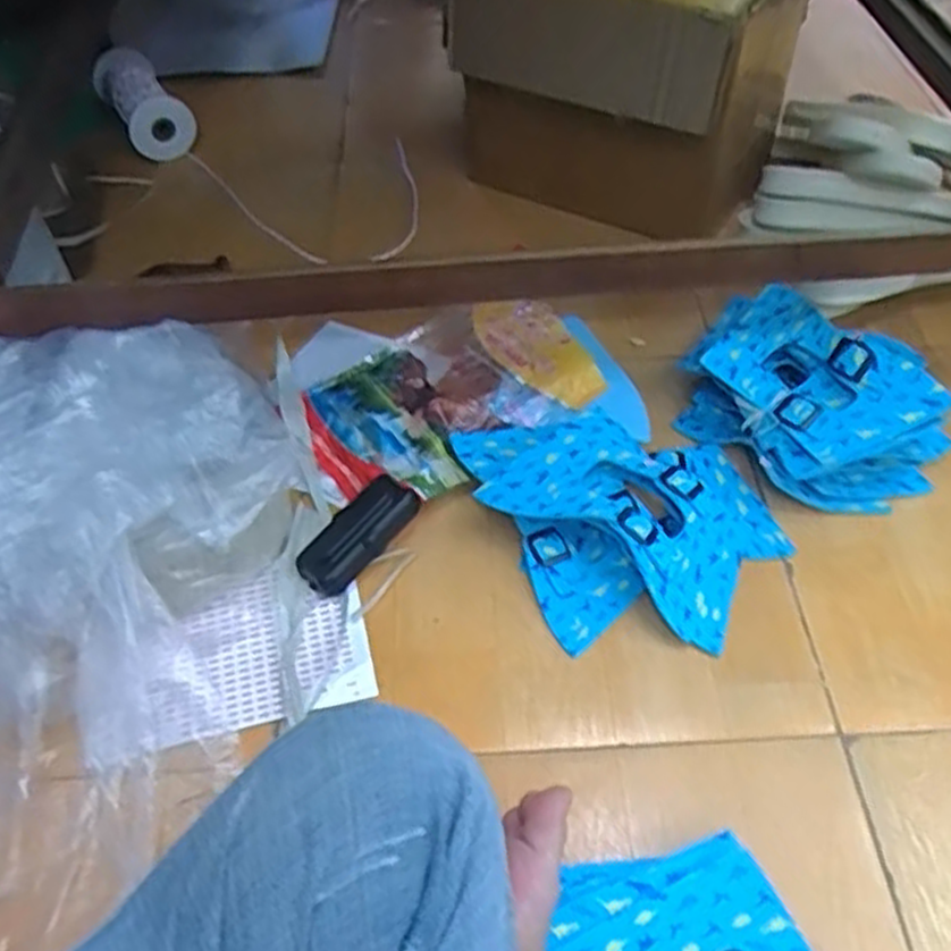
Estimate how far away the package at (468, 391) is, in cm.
82.9
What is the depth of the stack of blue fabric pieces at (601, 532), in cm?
72.4
